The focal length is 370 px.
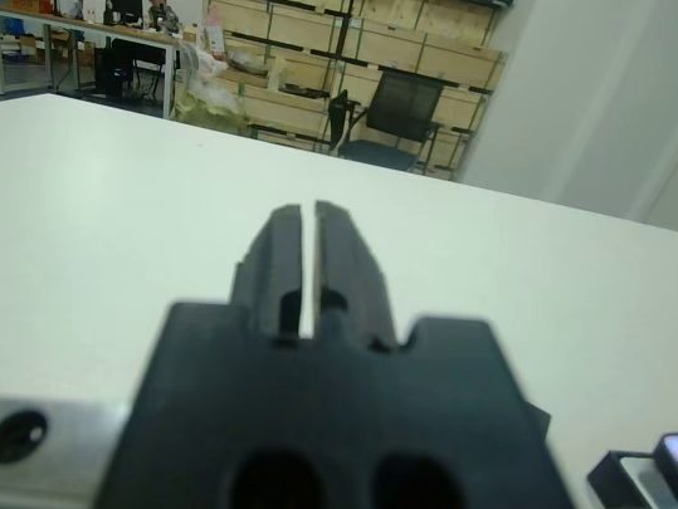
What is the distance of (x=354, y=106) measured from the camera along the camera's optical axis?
263.1cm

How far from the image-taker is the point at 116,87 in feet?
10.412

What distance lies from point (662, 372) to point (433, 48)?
283.7 cm

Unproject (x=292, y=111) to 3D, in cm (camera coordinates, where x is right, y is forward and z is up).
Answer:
(-34.4, 269.7, 106.4)

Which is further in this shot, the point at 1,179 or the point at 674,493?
the point at 1,179

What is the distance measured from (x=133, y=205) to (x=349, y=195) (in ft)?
0.876

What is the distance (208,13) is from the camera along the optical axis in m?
2.740

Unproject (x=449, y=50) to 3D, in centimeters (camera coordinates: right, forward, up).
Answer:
(77.4, 263.8, 143.3)

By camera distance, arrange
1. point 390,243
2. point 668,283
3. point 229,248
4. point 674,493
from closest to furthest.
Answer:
point 674,493
point 229,248
point 390,243
point 668,283

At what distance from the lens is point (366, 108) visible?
2709 millimetres

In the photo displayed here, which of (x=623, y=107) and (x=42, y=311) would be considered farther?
(x=623, y=107)

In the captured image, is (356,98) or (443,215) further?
(356,98)

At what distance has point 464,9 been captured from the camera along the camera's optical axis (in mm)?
2728

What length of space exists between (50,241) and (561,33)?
9.445 feet

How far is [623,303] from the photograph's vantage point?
404 millimetres

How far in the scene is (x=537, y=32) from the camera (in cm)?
232.5

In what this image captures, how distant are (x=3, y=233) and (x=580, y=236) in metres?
0.680

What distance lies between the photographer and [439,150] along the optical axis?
2.917 metres

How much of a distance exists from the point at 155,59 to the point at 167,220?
11.685 ft

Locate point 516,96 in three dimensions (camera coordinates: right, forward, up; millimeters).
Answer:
(1149, 2492, 1034)

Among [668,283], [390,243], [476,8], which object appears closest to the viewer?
[390,243]

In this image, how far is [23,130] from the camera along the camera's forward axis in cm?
41.9

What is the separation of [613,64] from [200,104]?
2529 millimetres
